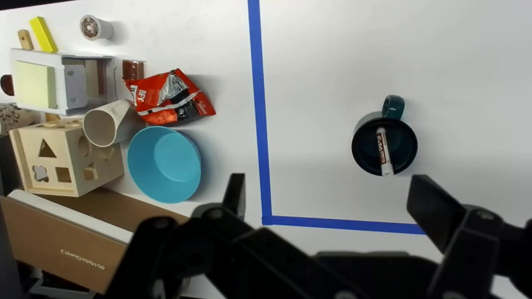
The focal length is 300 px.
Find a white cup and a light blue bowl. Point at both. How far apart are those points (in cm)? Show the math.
White cup: pixel (102, 124), depth ~ 67.2 cm
Light blue bowl: pixel (176, 159), depth ~ 72.2 cm
Offset across the image ~ 16.9 cm
Depth offset = 72.2 - 67.2 = 5.0 cm
Distance = sqrt(offset across the image**2 + depth offset**2) = sqrt(16.9**2 + 5.0**2) = 17.6 cm
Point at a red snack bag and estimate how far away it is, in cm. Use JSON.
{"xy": [171, 97], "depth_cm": 61.2}
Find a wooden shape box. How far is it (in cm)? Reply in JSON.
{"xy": [62, 158], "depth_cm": 65.2}
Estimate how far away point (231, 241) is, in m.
0.10
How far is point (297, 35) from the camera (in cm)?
57.7
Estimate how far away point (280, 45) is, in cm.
59.0
